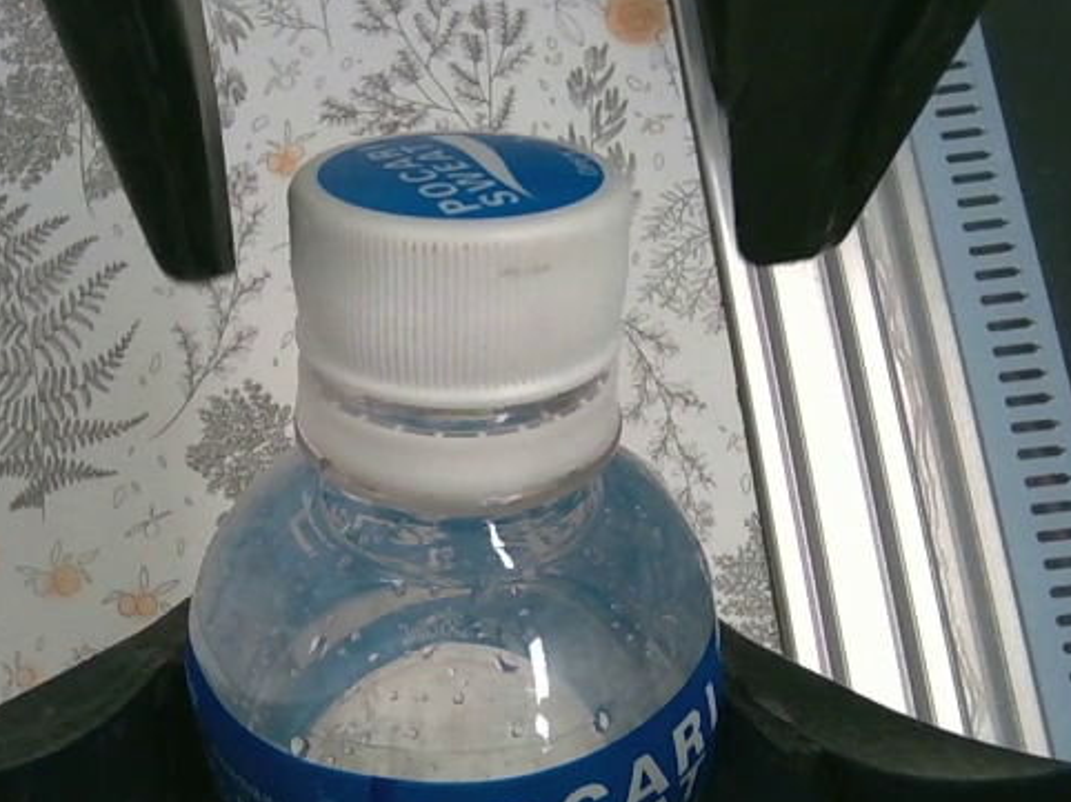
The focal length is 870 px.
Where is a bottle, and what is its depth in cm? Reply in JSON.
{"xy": [458, 667], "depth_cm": 7.9}
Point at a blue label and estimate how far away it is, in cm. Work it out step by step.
Pixel: (429, 174)
Endpoints: (318, 175), (603, 175)
Span in pixels = 603 − 318 = 285 px
Real span ≈ 2.4 cm
Depth = focal length × real span ÷ span in pixels = 870 × 2.4 ÷ 285 = 7.3 cm
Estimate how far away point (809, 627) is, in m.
0.343
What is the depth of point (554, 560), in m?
0.083
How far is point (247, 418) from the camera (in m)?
0.374
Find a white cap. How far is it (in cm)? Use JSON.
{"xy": [458, 256], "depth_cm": 6.5}
